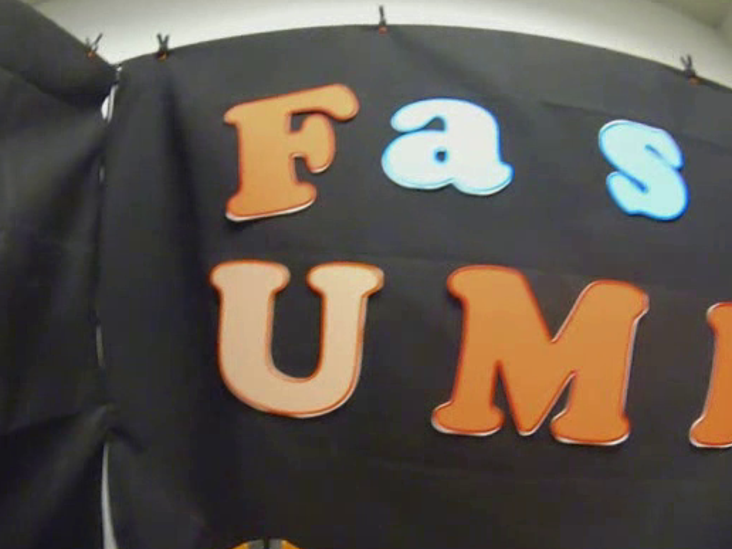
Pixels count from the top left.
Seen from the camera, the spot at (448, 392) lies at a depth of 77 cm.
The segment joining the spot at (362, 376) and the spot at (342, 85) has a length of 72 cm.
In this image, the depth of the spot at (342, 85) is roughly 96 cm.
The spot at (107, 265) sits 97 cm from the camera.
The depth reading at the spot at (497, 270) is 80 cm.
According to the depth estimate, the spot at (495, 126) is 88 cm from the camera.
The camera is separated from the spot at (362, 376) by 80 cm.
